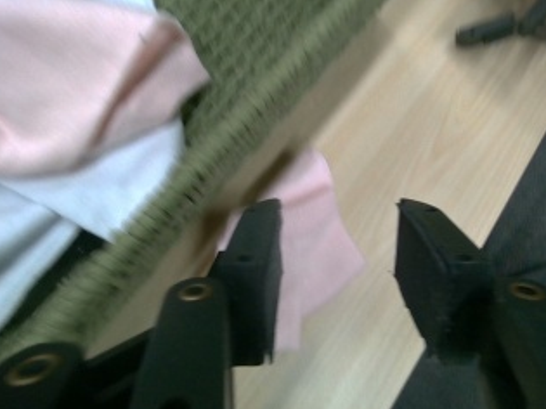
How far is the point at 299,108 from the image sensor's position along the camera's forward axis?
0.241 meters

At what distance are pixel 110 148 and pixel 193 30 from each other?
3.56 inches

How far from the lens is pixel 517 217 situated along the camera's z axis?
370 millimetres

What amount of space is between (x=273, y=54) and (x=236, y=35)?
2.4cm

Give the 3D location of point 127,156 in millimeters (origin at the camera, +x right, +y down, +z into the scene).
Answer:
(-70, -23, 188)

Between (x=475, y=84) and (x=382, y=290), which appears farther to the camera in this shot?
(x=475, y=84)

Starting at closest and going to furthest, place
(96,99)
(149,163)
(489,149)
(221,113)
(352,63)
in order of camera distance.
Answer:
1. (96,99)
2. (149,163)
3. (221,113)
4. (352,63)
5. (489,149)

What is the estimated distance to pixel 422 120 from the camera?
0.265 m

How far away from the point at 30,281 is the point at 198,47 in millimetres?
149

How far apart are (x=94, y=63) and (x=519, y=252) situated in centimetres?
40.8

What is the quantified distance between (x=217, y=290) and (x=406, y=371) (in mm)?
214

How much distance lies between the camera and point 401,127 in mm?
260

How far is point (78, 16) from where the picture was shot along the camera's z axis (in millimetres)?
154

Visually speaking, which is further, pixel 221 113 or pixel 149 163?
pixel 221 113

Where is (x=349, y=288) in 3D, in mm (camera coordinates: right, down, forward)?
(48, 53, 234)

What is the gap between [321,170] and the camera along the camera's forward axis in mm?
238

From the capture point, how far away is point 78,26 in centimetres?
15.5

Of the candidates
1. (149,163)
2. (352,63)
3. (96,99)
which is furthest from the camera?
(352,63)

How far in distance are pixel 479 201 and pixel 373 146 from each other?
9.6 centimetres

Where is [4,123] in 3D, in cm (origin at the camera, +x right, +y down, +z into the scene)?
(-10.7, -3.2, 15.9)

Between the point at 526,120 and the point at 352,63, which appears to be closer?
the point at 352,63

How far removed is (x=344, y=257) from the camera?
23.5 cm

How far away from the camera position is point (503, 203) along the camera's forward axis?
0.906 feet
